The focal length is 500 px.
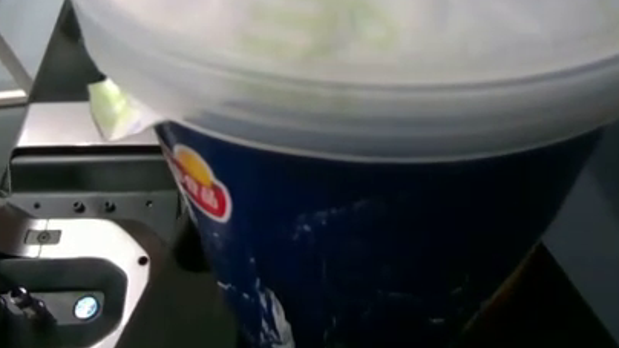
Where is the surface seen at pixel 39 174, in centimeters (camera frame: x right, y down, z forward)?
(-23.7, 0.0, 43.3)

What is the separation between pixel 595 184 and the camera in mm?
313

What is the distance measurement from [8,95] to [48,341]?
1.402 metres

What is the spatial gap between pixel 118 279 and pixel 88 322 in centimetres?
3.6

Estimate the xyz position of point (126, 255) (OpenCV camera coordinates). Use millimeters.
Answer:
(-145, 64, 397)

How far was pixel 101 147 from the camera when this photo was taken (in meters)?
0.435

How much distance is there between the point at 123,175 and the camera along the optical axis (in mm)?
438

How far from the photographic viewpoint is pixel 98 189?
1.444 feet

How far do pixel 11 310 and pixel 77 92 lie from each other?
0.652 ft

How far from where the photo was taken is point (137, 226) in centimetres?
42.1

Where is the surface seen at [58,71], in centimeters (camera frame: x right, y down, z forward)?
(-24.4, -10.0, 47.6)

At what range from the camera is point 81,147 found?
43.4 cm

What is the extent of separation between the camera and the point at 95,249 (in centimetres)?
40.0

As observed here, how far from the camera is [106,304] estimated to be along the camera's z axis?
384 mm

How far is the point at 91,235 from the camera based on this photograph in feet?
1.334
